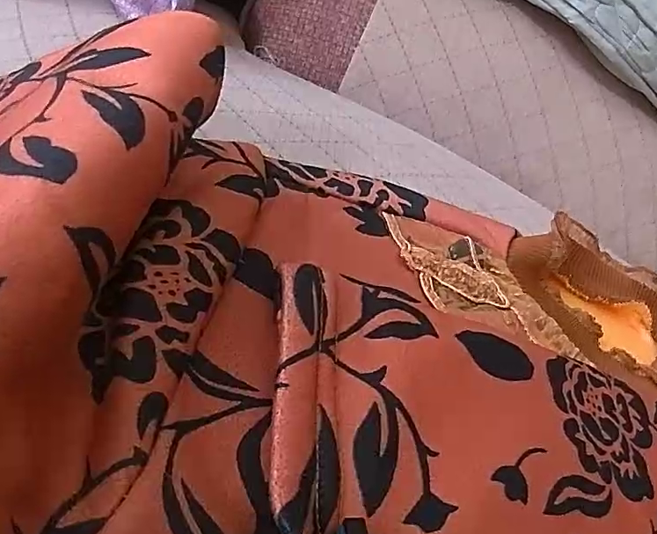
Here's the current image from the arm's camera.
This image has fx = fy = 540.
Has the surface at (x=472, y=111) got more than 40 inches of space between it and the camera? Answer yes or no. no
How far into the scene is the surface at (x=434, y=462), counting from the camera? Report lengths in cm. 13.5 centimetres
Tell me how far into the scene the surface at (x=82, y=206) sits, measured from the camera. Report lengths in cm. 9.2 centimetres
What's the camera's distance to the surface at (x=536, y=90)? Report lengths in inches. 17.1 inches
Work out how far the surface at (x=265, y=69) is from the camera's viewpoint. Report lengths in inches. 15.2 inches
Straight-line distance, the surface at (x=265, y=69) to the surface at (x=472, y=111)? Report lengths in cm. 17.9 centimetres
